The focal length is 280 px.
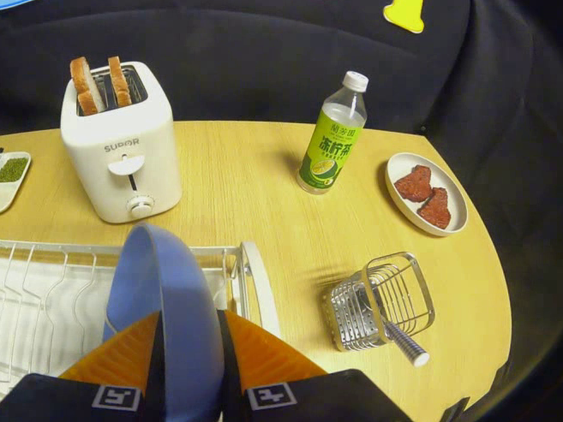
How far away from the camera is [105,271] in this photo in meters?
0.278

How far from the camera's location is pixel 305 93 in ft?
1.963

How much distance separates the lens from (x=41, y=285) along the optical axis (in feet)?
0.780

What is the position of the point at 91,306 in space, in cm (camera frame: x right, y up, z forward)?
(-20.6, -13.0, 24.8)

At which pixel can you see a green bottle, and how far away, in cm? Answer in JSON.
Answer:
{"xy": [332, 134], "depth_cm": 36.2}

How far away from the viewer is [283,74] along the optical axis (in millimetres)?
537

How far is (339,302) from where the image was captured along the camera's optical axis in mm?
311

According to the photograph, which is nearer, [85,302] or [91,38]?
[85,302]

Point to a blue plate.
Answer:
[169,293]

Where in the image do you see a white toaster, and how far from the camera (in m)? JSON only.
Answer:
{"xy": [122, 149], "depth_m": 0.237}

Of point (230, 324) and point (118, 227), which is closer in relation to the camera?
point (230, 324)

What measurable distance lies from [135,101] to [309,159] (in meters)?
0.260

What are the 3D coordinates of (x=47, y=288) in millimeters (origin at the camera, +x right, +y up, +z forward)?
(-271, -115, 239)

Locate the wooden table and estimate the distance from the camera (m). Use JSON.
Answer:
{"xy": [238, 173], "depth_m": 0.447}

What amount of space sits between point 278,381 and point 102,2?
0.563 m

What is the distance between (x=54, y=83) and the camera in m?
0.346

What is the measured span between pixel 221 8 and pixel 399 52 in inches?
18.60

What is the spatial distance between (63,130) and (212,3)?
1.218 feet

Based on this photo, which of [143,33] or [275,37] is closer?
[143,33]

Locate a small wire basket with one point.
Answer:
[382,303]

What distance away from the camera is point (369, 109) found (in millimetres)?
717

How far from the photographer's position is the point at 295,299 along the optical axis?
0.339 m
